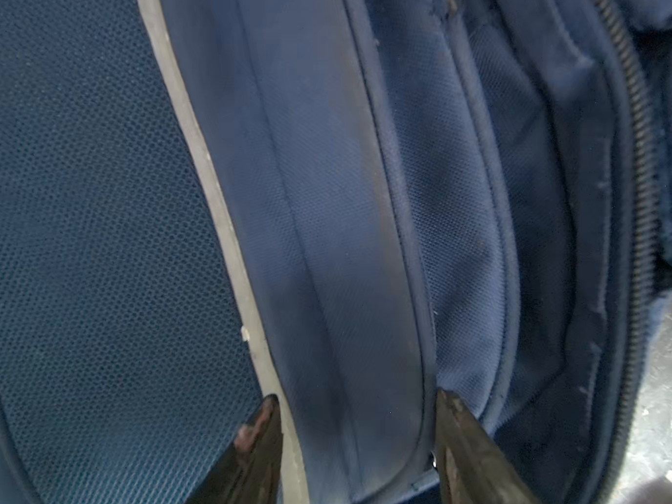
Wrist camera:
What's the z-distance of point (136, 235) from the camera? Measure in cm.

10.3 cm

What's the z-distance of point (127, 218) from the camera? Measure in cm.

10.3 cm

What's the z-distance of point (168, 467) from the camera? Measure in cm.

11.2 cm

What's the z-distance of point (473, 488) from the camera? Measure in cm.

6.7 cm

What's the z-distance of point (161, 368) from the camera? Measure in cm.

10.9 cm

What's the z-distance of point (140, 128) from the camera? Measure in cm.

9.7 cm

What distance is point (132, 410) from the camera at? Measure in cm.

11.3 cm

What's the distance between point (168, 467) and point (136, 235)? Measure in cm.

6.9 cm

